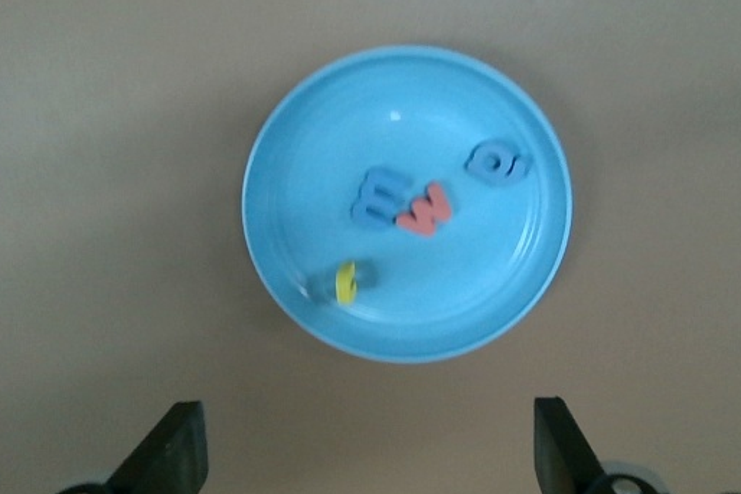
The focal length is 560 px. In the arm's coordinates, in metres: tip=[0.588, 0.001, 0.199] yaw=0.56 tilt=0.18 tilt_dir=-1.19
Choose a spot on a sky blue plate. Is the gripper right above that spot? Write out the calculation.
Sky blue plate: pixel (420, 121)
Going straight down, the gripper lands at: (397, 209)
Gap right in the picture ≈ 0.014 m
Gap up in the picture ≈ 0.055 m
Picture right, in the arm's axes = (cos(yaw), sin(yaw)) = (cos(0.56), sin(0.56)) = (0.847, 0.531)
Picture up, in the arm's axes = (-sin(yaw), cos(yaw)) = (-0.531, 0.847)
Move = gap right × picture right + gap up × picture up = 0.014 × (0.847, 0.531) + 0.055 × (-0.531, 0.847) = (-0.017, 0.054) m
New position = tip + move = (0.588, 0.001) + (-0.017, 0.054) = (0.571, 0.055) m
Length of the move = √((-0.017)² + 0.054²) = 0.057 m
Lined up (within 0.02 m)? 0.057 ≥ 0.02, so no
